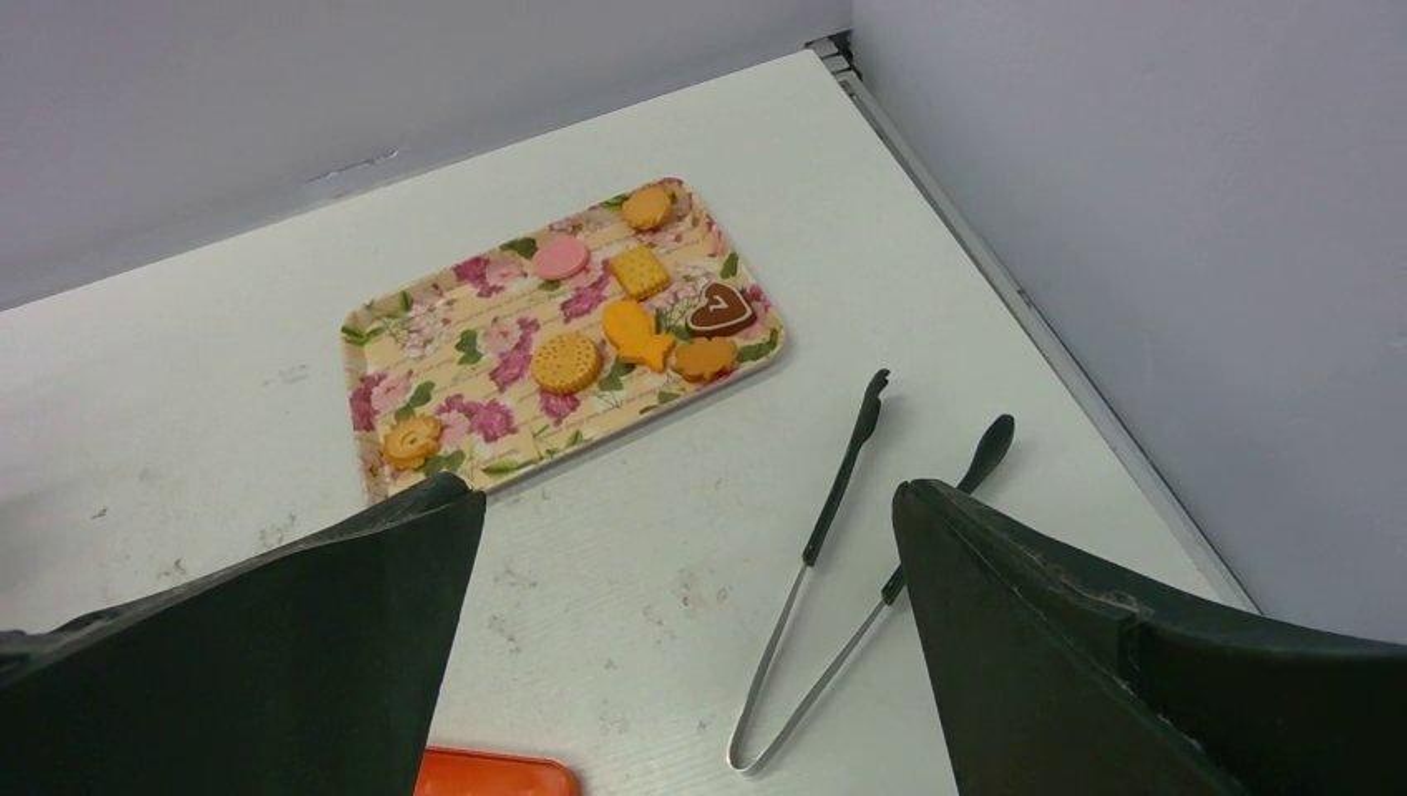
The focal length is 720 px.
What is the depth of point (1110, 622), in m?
0.073
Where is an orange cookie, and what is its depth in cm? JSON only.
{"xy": [705, 357], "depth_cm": 47.9}
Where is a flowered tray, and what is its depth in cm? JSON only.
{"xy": [442, 339], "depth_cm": 54.9}
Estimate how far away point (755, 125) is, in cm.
63.5
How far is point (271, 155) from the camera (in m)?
0.667
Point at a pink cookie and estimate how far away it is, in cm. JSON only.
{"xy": [564, 256], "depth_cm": 57.2}
